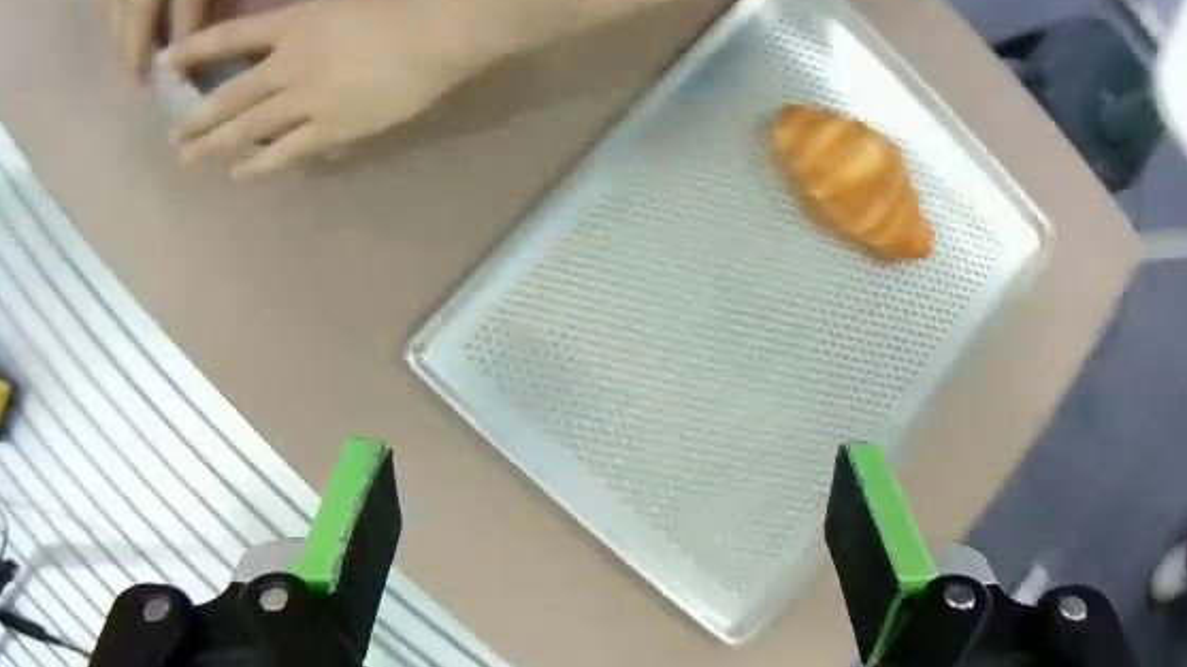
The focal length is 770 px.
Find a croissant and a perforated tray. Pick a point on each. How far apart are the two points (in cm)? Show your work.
Croissant: pixel (851, 180), depth ~ 49.6 cm
Perforated tray: pixel (665, 346), depth ~ 51.2 cm
Difference across the image ~ 16.5 cm
Depth difference = 51.2 - 49.6 = 1.6 cm
Total distance = sqrt(difference across the image**2 + depth difference**2) = sqrt(16.5**2 + 1.6**2) = 16.6 cm
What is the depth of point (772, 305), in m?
0.525
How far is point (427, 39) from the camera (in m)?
0.381
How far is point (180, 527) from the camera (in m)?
0.577
